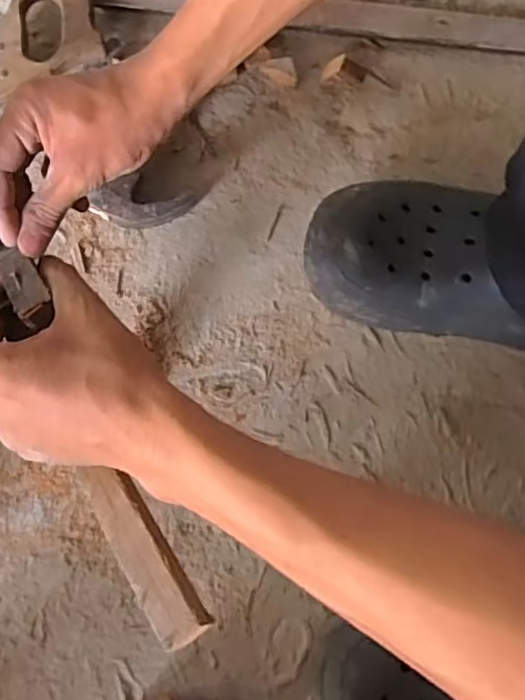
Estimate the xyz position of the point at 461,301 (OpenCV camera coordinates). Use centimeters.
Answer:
(13.7, -3.9, 48.7)

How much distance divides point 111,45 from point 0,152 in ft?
0.83

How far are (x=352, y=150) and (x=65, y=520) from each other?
39.6 centimetres

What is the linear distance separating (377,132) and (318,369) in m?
0.22

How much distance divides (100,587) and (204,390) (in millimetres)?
170

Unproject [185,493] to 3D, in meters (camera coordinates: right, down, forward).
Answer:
(-0.038, 0.064, 0.303)

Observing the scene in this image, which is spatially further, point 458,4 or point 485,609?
point 458,4

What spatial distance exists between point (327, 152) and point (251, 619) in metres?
0.39

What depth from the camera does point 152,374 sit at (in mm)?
306

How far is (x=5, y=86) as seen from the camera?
0.48 meters

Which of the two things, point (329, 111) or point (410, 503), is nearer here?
point (410, 503)

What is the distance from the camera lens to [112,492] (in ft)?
1.11

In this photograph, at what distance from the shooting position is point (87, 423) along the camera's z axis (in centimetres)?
29.9

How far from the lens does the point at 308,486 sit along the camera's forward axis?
0.30 meters

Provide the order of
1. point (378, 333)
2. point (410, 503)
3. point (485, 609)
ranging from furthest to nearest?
point (378, 333) → point (410, 503) → point (485, 609)

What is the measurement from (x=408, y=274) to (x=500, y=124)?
0.20 metres

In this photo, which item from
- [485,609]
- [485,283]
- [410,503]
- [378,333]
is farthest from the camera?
[378,333]

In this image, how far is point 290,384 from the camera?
53.5cm

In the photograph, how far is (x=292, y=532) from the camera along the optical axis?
11.40 inches

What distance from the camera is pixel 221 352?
52.9 cm

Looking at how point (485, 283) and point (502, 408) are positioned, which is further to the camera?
point (502, 408)

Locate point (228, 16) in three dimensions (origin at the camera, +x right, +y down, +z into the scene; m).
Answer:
(-0.017, -0.169, 0.302)

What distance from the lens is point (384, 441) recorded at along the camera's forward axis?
0.54 metres
